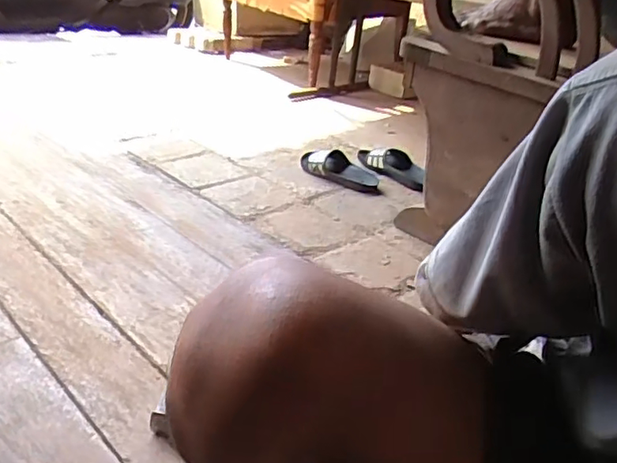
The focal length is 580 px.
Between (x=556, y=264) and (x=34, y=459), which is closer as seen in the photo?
(x=556, y=264)

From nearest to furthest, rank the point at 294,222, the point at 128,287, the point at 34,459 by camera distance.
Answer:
the point at 34,459, the point at 128,287, the point at 294,222

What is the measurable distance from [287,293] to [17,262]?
1008 millimetres

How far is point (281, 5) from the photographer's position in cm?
250.2

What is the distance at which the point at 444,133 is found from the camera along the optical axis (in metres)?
1.090

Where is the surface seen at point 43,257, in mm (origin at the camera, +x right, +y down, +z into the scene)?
(-521, 51, 1133)

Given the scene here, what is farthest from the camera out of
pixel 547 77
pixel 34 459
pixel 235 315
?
pixel 547 77

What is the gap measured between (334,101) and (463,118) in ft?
4.607

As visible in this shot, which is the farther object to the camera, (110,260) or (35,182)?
(35,182)

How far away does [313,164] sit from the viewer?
65.01 inches

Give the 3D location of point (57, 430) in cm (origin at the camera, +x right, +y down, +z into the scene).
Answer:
(-32.4, 25.6, 74.0)

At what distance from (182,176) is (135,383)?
2.681ft

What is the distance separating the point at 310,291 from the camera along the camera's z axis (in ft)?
0.892

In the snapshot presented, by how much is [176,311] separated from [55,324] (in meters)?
0.194

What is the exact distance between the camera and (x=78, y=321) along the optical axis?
958 millimetres

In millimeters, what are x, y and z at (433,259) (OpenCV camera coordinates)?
(89, 20, 411)

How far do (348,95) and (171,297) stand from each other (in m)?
1.599

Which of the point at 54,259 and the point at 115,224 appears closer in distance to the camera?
the point at 54,259

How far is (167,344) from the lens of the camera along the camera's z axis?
92.0 cm

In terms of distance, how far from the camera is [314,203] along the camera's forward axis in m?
1.484

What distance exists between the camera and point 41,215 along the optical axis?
4.210 feet

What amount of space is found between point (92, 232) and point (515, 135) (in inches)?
34.50

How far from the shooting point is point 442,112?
1069 millimetres
